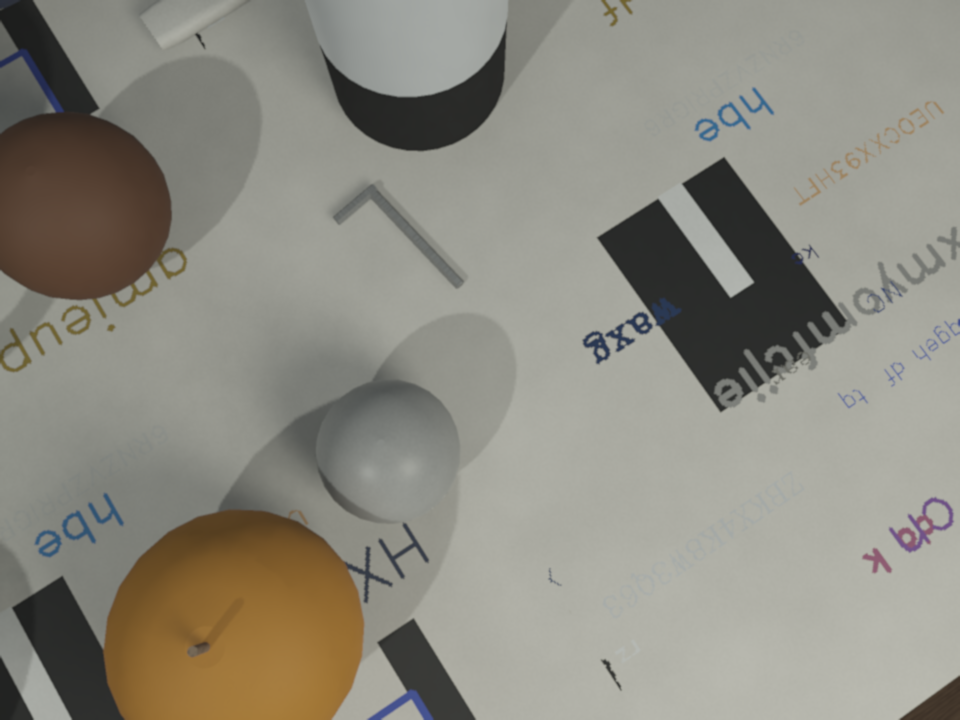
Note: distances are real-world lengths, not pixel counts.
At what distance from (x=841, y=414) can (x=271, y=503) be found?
0.185 metres

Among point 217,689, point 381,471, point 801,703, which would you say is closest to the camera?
point 217,689

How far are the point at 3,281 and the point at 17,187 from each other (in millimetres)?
65

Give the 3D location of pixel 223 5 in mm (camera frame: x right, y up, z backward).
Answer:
(-89, 123, -326)

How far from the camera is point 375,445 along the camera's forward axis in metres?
0.260

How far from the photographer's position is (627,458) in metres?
0.301

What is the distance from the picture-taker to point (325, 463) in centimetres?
26.7

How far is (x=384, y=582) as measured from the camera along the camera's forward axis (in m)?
0.294

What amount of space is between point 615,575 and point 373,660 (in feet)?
0.260

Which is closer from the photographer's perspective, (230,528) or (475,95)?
(230,528)

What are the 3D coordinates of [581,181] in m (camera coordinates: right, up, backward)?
(0.034, 0.061, -0.320)

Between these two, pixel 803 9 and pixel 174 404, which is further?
pixel 803 9

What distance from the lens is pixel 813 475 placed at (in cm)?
30.0

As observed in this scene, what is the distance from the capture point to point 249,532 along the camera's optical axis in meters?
0.247

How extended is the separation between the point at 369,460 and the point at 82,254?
101 mm

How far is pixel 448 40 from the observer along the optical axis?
257 mm

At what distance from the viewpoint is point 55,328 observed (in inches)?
12.22
